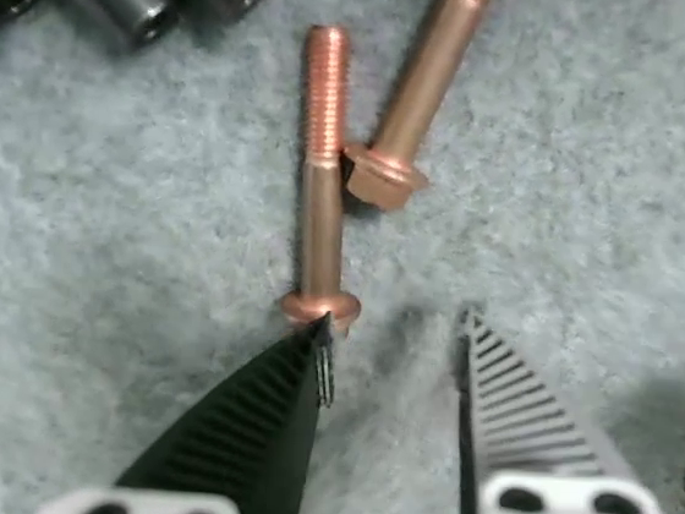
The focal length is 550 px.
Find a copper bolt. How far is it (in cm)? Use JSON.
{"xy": [322, 192], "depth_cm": 12.6}
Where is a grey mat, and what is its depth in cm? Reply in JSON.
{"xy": [609, 179], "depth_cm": 13.3}
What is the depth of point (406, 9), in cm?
12.0
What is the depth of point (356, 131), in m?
0.13
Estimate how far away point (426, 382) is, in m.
0.16
